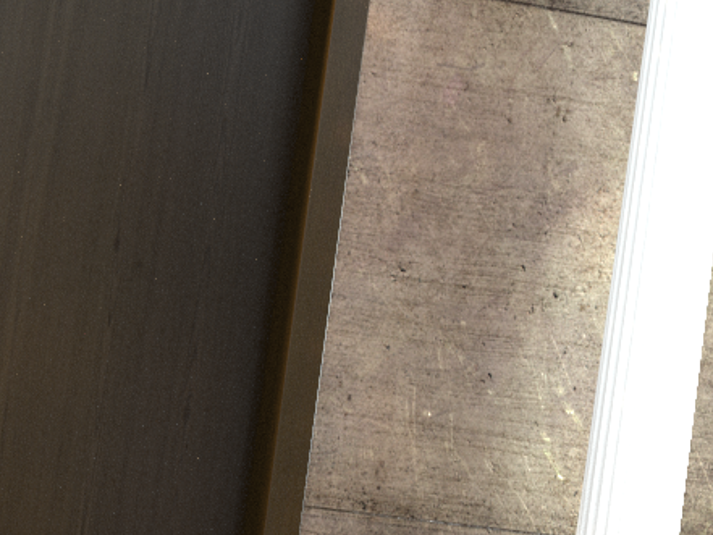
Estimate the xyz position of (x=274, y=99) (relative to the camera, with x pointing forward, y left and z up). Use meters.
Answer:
(2.92, 0.17, 0.34)

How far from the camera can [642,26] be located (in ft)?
9.34

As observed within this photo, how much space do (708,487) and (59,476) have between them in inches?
50.3

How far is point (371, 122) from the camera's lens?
2.72 m

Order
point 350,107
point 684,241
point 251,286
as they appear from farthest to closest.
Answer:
point 251,286
point 350,107
point 684,241

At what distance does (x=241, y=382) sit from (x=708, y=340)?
3.03 ft

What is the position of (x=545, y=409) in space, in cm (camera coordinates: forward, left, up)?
(278, -36, -27)

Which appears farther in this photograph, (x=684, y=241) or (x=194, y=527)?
(x=194, y=527)

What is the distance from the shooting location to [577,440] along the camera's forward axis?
110 inches

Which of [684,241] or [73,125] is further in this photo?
[73,125]

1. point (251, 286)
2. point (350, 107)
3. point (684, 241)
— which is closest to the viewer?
point (684, 241)

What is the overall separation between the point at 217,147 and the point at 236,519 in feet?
2.47

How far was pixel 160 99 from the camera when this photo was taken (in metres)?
2.87

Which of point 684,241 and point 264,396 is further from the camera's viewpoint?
point 264,396

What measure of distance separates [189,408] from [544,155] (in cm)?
85

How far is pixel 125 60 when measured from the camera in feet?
9.38

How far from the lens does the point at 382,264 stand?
2.72 meters

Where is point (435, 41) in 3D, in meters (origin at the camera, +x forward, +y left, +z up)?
(2.75, -0.15, 0.43)

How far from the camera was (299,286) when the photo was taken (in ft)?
8.78

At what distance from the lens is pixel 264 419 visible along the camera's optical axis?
2.82 m

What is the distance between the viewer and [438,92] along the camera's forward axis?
2.75 m

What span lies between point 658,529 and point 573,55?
92 centimetres

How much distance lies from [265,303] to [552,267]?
574 mm
